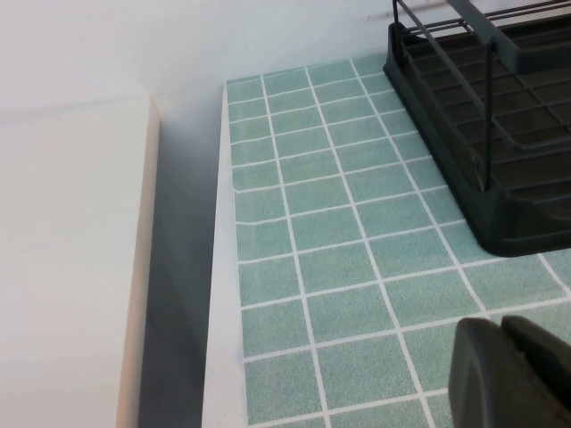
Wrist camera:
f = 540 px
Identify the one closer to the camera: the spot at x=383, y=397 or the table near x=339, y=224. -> spot at x=383, y=397
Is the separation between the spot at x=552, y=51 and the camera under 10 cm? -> No
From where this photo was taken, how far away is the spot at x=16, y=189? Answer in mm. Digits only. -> 512
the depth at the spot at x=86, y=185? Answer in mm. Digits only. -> 499
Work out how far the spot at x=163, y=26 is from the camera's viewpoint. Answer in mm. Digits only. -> 575
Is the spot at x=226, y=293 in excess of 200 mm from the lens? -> Yes
